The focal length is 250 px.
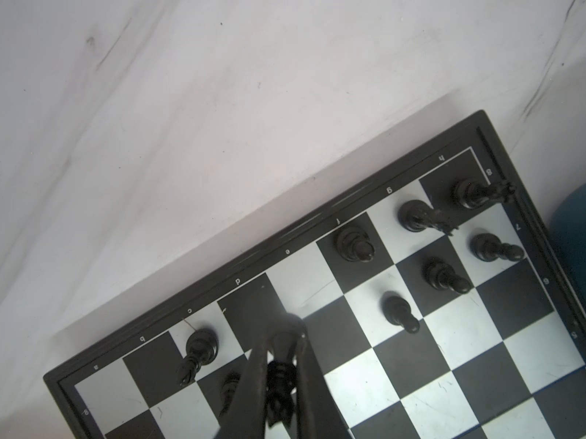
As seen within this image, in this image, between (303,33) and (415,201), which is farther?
(303,33)

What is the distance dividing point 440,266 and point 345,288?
0.186 ft

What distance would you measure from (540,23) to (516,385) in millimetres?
219

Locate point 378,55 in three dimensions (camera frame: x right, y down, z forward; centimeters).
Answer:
(5.7, -10.5, 16.8)

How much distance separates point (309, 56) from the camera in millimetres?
167

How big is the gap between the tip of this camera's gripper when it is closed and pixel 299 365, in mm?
19

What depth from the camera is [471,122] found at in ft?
0.491

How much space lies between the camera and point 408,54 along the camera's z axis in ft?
0.552

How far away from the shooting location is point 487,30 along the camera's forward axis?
168 mm

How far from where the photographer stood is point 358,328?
0.511 feet

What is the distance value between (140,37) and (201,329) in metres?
0.191

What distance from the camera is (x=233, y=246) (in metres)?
0.173

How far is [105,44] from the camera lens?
165mm

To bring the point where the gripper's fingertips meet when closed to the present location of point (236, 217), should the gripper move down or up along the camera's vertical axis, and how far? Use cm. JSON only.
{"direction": "up", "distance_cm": 5.0}

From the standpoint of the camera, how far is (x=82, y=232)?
17.1 cm

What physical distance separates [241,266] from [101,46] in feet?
0.575

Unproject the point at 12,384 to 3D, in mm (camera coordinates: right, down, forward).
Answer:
(-209, 115, 176)

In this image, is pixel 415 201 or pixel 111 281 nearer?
pixel 415 201

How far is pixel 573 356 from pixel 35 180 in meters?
0.371

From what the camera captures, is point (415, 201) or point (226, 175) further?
point (226, 175)

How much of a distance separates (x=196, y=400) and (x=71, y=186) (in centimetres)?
16.3

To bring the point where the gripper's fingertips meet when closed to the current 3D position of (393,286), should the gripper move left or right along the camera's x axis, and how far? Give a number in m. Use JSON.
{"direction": "right", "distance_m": 0.066}

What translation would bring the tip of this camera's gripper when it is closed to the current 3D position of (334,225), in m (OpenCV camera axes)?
(0.030, -0.045, 0.057)

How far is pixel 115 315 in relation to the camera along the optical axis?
0.572ft

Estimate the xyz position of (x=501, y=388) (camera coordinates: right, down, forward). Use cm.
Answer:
(12.7, 9.7, 15.9)
